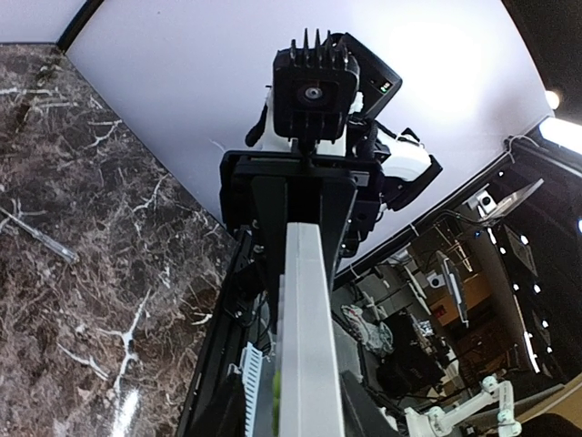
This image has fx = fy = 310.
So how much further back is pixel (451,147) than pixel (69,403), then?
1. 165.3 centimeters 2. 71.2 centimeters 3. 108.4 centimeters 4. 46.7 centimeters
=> 4.
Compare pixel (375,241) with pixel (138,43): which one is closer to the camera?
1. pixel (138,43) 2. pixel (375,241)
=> 1.
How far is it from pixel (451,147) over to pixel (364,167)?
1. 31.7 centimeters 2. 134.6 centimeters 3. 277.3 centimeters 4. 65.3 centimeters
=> 4.
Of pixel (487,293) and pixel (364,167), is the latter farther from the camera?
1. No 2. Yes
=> 1.
